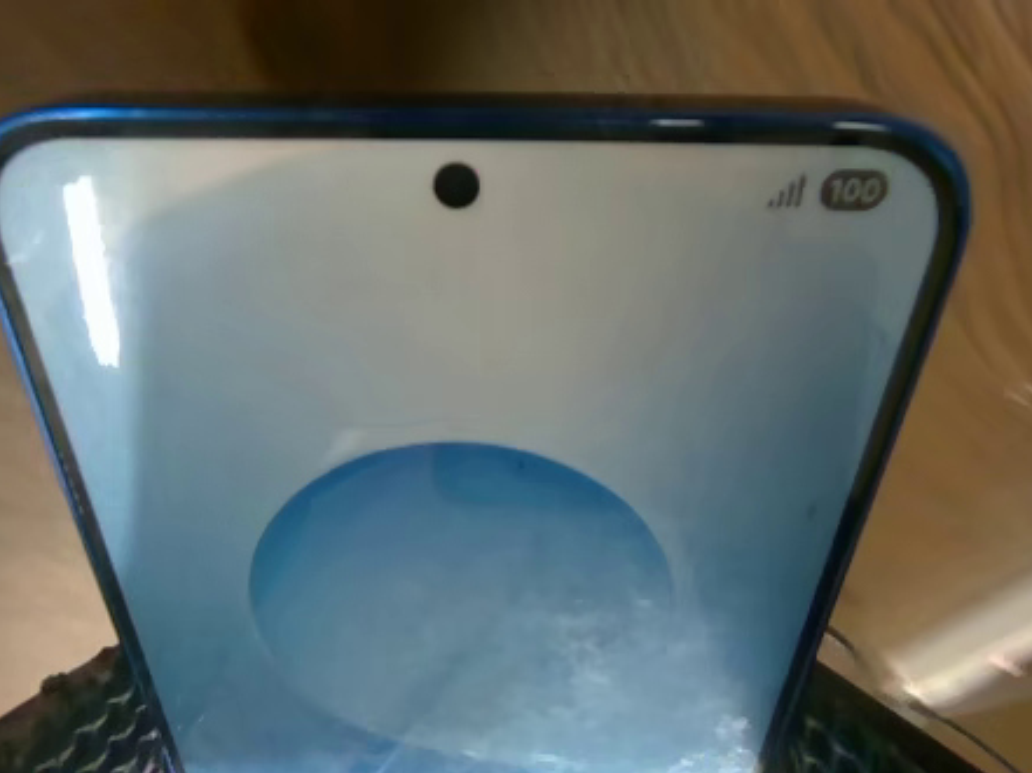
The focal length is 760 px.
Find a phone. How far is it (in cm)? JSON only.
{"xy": [471, 359], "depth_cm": 6.1}
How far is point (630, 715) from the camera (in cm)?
8.3
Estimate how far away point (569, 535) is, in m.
0.070
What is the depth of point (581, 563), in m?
0.072
